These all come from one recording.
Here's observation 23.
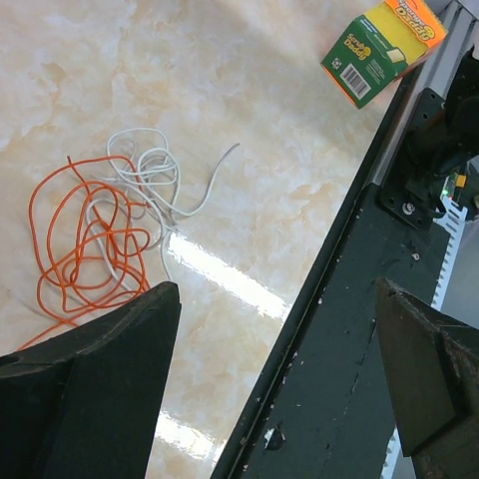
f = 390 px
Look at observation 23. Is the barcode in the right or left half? right
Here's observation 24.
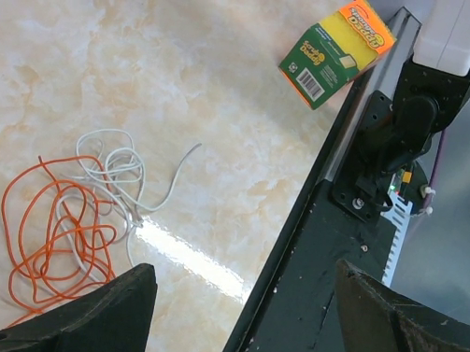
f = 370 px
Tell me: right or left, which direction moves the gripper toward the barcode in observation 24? right
